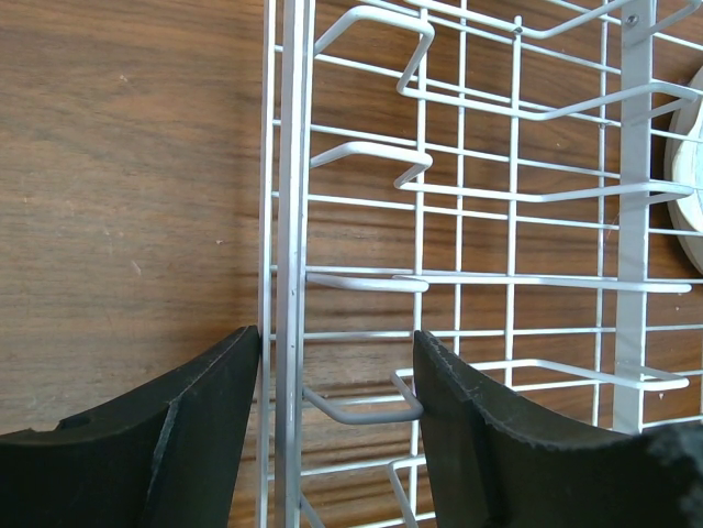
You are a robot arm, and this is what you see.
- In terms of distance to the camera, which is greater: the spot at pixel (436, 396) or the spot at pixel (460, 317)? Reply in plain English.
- the spot at pixel (460, 317)
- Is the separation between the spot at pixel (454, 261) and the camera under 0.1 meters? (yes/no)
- no
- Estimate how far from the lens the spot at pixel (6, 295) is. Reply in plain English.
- The depth is 0.165 meters.
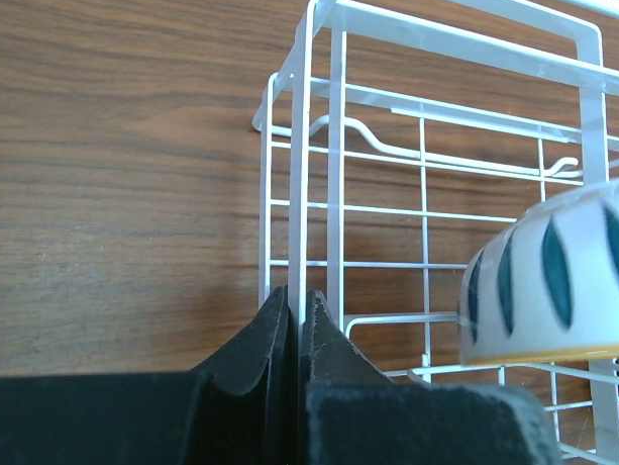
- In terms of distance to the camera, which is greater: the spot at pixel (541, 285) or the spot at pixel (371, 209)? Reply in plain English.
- the spot at pixel (371, 209)
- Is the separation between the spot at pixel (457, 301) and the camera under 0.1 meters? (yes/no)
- no
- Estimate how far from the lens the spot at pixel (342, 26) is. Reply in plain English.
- The depth is 0.128 meters.
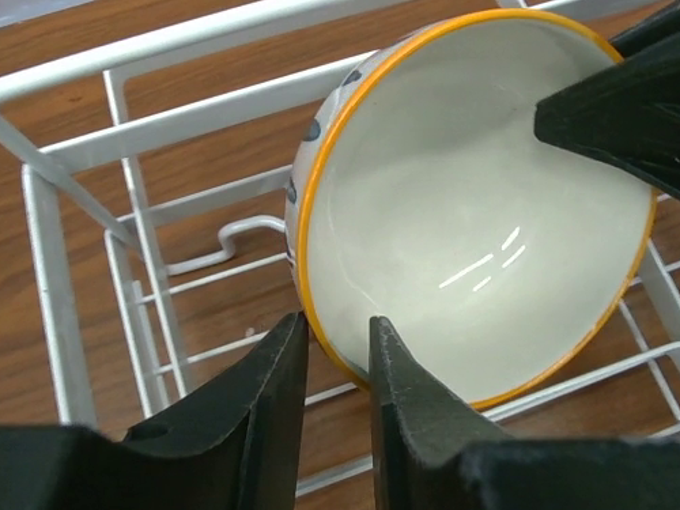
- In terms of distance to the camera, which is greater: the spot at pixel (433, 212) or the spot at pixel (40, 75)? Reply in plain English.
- the spot at pixel (433, 212)
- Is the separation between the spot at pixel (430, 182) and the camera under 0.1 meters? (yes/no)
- no
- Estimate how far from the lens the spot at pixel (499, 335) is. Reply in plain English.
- The depth is 0.166 meters.
